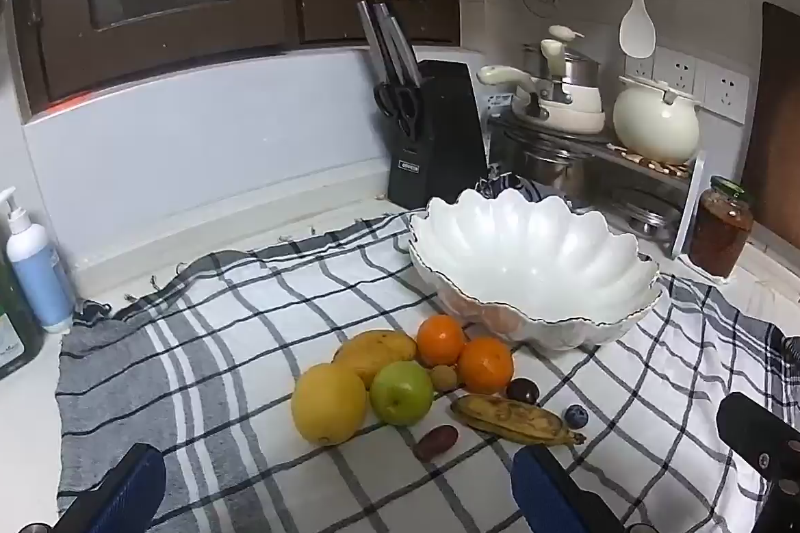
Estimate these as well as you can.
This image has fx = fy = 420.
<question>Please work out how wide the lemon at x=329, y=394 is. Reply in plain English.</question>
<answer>It measures about 5.2 cm.</answer>
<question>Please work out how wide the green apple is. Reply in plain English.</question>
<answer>It measures about 4.8 cm.</answer>
